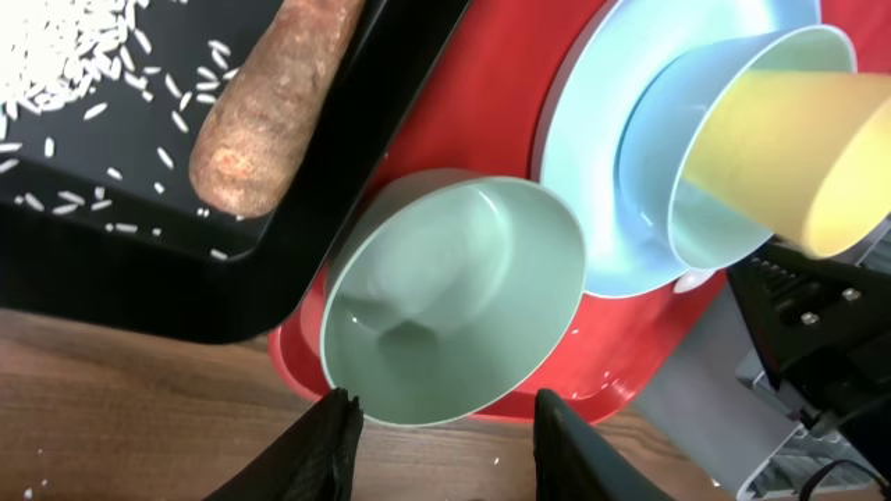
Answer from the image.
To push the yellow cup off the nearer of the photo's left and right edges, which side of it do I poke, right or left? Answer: left
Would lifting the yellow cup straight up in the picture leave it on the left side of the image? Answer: no
